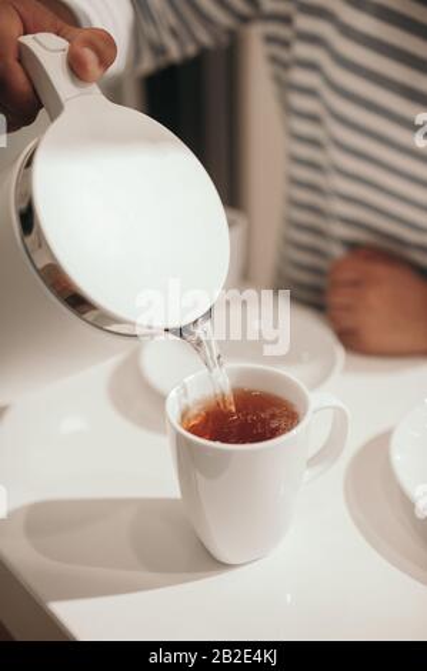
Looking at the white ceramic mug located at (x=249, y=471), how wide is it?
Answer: 3.2 inches.
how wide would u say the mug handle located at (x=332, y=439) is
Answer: 1.0 inches.
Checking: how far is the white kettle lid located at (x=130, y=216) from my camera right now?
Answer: 24.4 inches.
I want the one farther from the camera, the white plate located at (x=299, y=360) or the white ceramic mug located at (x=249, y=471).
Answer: The white plate.
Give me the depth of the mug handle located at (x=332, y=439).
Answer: 27.4 inches.
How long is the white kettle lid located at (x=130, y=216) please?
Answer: 5.3 inches.
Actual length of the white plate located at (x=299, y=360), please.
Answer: 6.0 inches.
